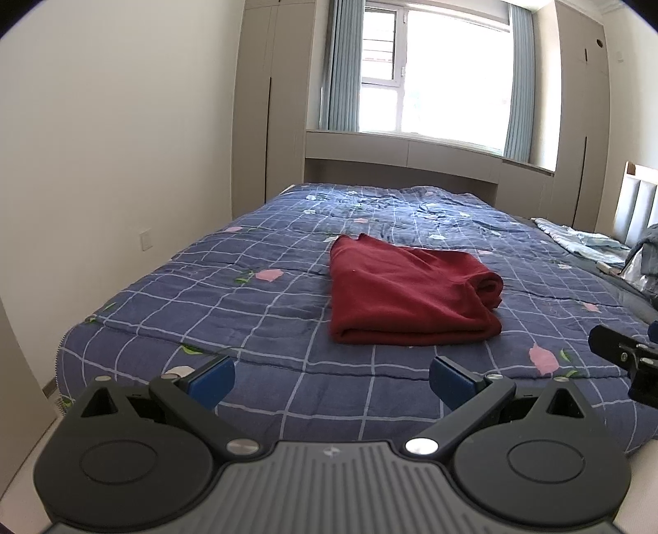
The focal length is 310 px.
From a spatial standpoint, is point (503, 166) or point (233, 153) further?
point (233, 153)

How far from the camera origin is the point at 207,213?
1.829 metres

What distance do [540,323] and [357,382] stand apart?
0.294 m

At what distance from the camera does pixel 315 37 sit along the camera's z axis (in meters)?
1.631

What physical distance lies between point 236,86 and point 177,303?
2069 millimetres

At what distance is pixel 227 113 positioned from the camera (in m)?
1.777

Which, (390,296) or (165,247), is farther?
(165,247)

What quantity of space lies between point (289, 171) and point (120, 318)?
1.877 meters

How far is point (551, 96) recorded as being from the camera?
1.564m

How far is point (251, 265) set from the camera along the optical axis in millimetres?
500

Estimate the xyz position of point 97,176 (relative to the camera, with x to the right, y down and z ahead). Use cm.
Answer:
(-94.1, -43.1, 88.8)

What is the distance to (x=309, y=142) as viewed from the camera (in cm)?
191.6

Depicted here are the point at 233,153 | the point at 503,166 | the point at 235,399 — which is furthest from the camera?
the point at 233,153

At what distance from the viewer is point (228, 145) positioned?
1.902m

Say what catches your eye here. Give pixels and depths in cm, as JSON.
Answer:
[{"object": "quilt", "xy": [247, 313], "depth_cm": 36.0}, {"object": "red garment", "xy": [410, 295], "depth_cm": 34.3}]

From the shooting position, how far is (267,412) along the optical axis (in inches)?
9.31

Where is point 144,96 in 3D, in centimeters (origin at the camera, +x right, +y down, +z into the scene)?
(-87.2, -86.7, 100.3)

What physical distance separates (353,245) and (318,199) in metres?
0.686
